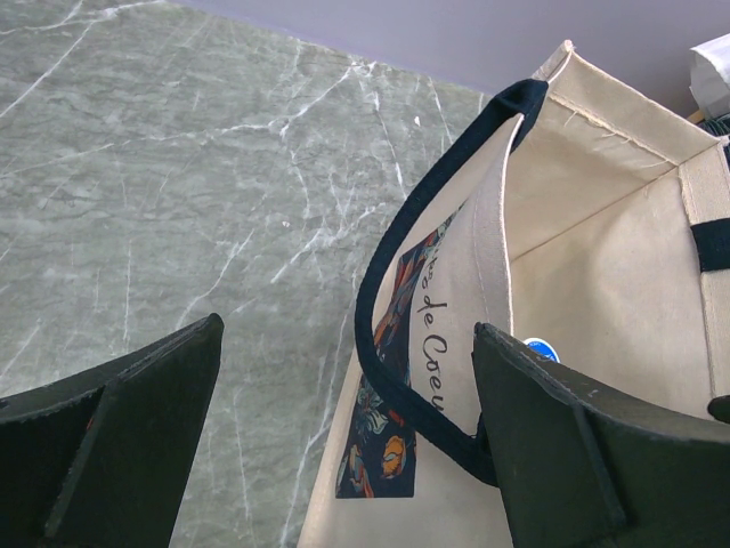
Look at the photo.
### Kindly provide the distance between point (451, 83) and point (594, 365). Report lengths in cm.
Around 48 centimeters.

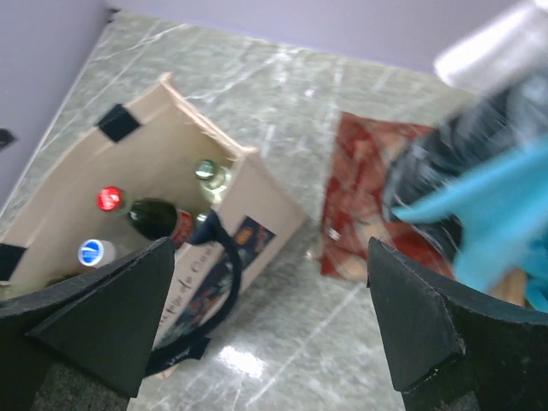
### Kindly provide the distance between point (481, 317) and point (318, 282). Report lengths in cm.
Around 46 centimeters.

